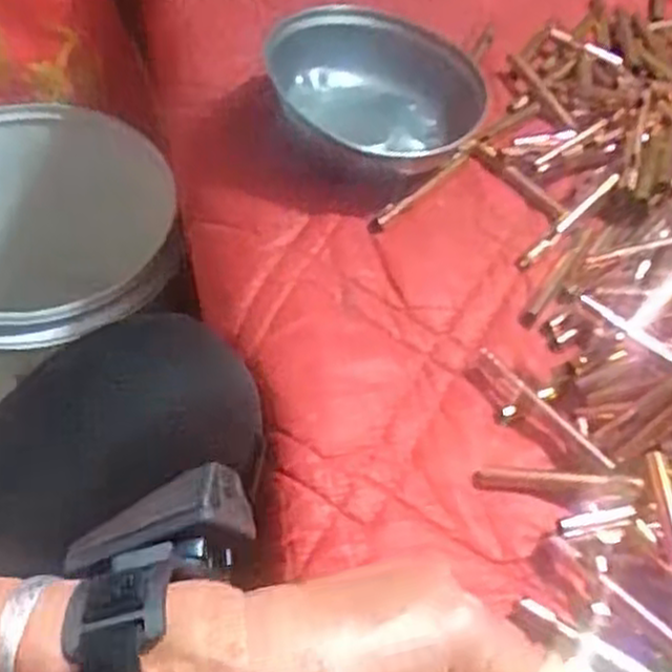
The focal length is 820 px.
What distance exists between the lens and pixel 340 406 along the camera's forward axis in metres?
0.426

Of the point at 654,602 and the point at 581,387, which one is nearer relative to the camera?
the point at 654,602

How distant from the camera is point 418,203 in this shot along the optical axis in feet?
1.694

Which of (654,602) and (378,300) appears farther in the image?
(378,300)

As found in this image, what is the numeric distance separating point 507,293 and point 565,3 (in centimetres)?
35.7

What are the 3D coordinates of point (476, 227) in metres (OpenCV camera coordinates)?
(0.086, -0.067, 0.511)

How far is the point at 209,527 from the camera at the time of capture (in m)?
0.306

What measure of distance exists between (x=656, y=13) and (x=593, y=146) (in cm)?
20.9

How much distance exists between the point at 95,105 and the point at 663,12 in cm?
54.1

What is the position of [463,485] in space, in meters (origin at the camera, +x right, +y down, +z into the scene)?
(0.064, 0.075, 0.412)

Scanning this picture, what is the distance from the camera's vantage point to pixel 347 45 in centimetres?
56.3

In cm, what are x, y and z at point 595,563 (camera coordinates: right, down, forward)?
(12.1, 10.6, 38.4)

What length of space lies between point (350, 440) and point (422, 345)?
0.077 metres

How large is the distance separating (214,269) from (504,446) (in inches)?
7.68

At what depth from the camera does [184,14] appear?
756mm

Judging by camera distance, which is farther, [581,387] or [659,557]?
[581,387]

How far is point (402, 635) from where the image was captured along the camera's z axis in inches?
10.80

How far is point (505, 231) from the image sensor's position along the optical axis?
51.5cm

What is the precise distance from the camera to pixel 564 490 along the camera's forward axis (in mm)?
406

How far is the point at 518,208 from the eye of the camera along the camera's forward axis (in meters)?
0.529

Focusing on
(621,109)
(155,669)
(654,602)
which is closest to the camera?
(155,669)

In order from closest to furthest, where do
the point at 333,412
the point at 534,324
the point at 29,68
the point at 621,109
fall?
the point at 333,412 < the point at 534,324 < the point at 621,109 < the point at 29,68

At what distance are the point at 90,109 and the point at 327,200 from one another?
446 millimetres
